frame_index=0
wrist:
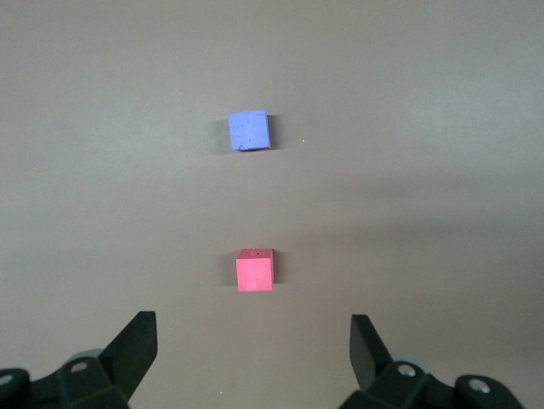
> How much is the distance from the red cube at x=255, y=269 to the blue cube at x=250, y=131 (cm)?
~23.4 centimetres
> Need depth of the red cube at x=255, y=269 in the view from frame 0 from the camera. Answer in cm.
~57.3 centimetres
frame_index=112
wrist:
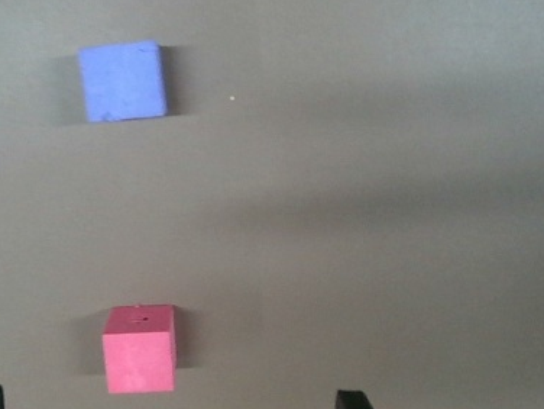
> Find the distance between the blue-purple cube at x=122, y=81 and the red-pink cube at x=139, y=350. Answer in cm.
~23.4 centimetres
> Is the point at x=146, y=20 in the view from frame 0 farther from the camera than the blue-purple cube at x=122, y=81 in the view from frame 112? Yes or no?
yes
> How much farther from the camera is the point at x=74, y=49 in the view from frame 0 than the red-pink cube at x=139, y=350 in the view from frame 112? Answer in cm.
9.1 centimetres
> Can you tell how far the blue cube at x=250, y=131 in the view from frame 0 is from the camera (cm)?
~53.5 centimetres
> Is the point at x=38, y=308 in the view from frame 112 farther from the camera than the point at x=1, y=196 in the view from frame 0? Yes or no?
no
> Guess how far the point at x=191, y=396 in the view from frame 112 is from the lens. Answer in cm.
~56.6 centimetres
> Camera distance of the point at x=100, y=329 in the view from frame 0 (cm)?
~66.1 centimetres
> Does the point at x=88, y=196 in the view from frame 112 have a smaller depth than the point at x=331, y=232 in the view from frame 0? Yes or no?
yes
